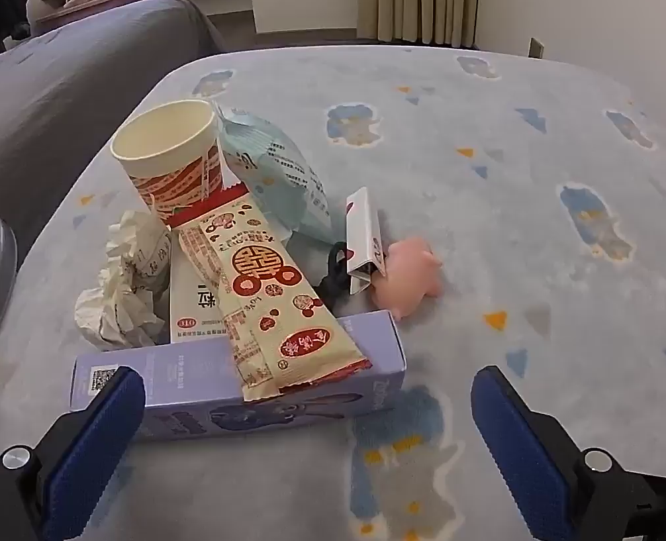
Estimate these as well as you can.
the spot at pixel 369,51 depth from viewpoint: 51 centimeters
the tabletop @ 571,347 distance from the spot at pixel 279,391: 17 centimeters
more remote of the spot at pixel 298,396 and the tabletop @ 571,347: the tabletop @ 571,347
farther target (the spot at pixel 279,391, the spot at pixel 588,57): the spot at pixel 588,57
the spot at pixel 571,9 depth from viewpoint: 73 centimeters
